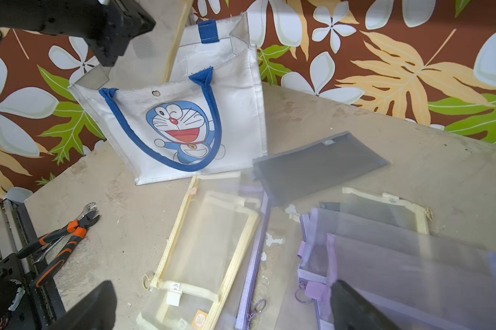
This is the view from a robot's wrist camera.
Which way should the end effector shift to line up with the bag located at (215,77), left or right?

Left.

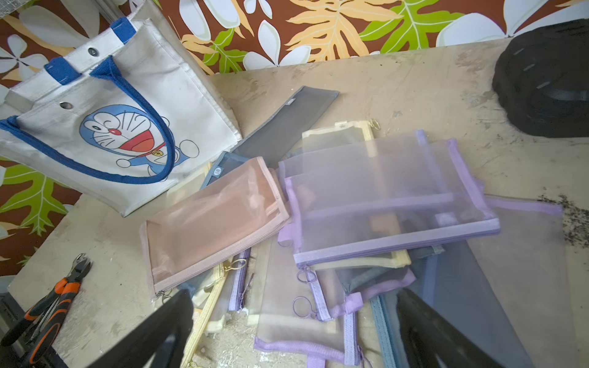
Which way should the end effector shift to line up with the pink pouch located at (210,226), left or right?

Left.

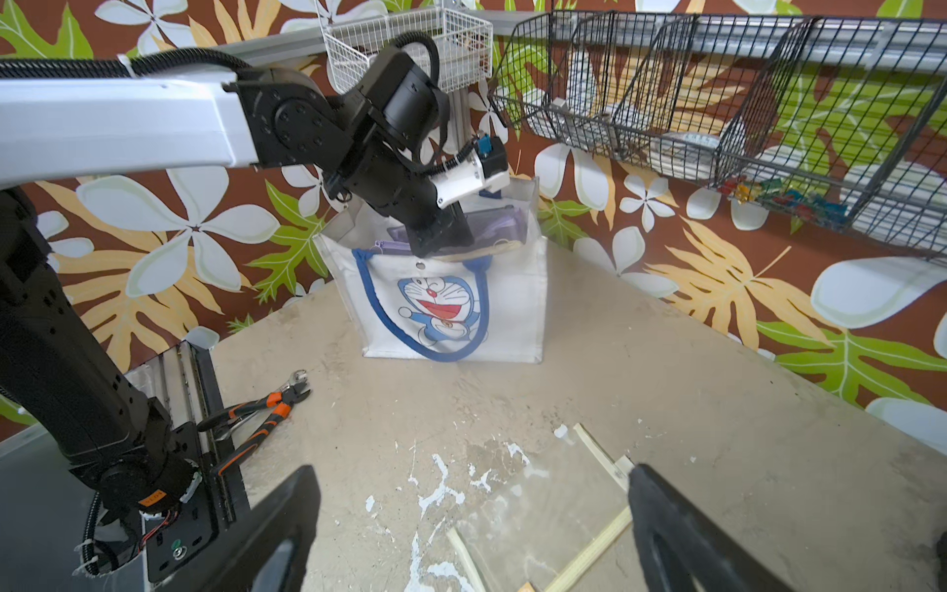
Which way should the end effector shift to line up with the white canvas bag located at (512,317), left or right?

Right.

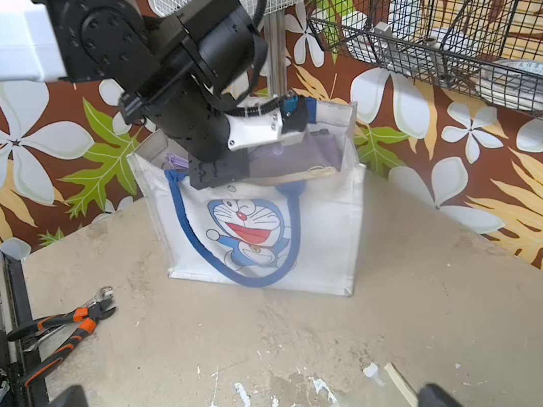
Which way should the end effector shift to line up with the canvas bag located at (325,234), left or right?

Right.

